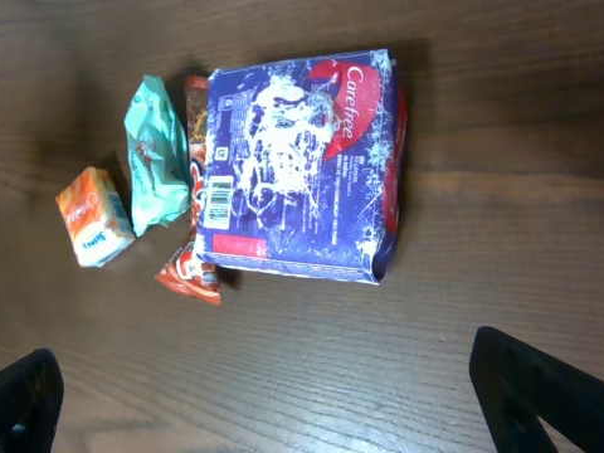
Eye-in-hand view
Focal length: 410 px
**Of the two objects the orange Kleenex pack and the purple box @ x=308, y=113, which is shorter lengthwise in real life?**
orange Kleenex pack

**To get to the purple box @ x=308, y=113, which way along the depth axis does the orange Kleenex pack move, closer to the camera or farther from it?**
closer

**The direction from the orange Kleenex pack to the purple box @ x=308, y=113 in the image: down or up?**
up

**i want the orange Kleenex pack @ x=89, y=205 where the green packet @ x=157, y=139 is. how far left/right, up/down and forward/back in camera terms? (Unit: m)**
right by 0.063; up by 0.050; back by 0.026

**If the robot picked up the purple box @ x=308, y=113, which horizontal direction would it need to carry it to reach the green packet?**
left

